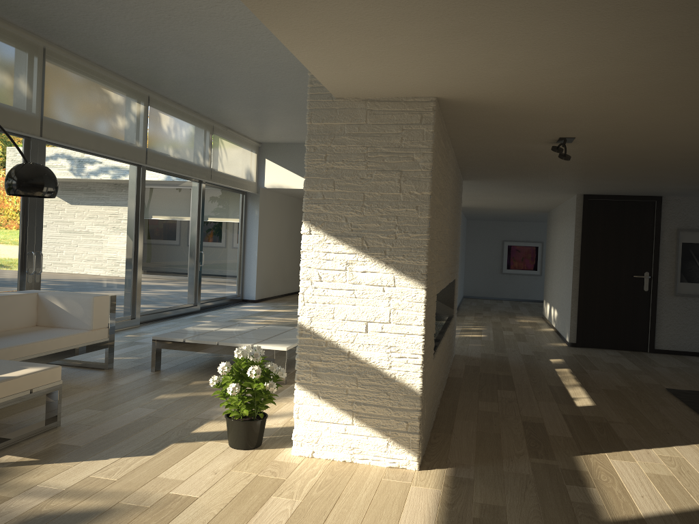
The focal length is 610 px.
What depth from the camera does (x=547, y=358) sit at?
6.79 meters

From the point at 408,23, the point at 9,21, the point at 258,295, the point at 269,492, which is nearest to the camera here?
the point at 408,23

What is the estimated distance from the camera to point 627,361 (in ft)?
22.5

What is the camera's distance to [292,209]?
44.3 feet

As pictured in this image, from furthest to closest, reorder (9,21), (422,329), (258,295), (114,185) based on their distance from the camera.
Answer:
(258,295) → (114,185) → (9,21) → (422,329)

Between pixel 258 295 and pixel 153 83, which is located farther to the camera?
pixel 258 295

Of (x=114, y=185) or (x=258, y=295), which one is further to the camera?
(x=258, y=295)

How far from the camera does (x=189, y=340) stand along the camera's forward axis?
5.15m

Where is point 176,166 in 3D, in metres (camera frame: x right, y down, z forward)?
(-2.44, -1.23, 8.53)

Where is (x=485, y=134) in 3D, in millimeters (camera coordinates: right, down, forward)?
(919, -807, 4087)

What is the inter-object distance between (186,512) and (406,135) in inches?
81.7

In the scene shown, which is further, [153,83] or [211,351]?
[153,83]

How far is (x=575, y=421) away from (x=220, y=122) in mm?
7319

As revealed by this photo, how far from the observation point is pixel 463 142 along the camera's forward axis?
443 cm

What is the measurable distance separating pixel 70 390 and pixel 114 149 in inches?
139

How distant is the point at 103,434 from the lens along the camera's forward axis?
3.52m

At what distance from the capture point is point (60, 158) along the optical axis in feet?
20.7

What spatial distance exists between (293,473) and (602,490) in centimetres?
154

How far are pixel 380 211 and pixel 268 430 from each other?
61.7 inches

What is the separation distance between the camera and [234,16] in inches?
201

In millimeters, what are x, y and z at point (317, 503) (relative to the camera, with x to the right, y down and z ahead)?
(-146, 1118, 2716)

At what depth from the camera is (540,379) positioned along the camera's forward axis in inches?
221

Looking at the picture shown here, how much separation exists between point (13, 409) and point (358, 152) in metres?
2.82
